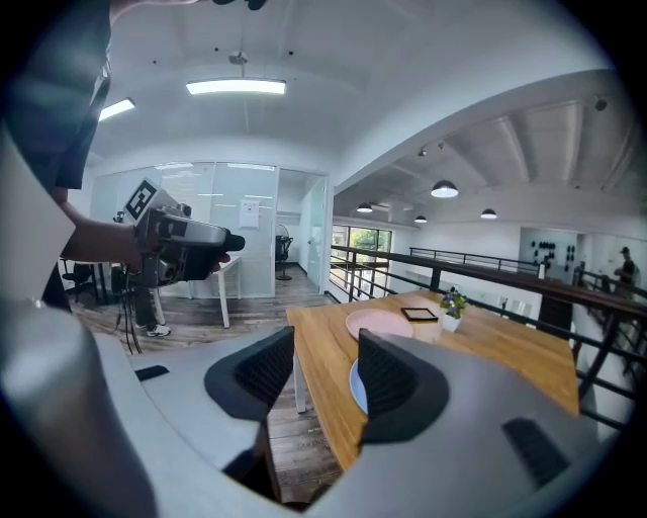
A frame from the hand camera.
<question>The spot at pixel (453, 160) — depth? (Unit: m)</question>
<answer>about 2.827 m</answer>
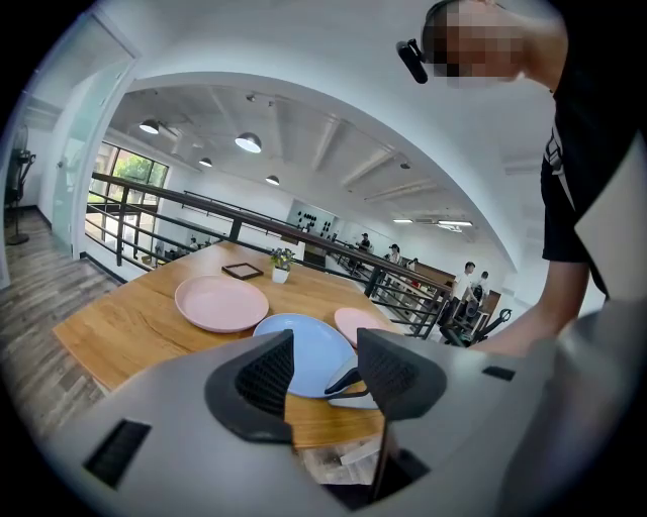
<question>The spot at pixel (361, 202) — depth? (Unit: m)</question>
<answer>about 6.179 m</answer>
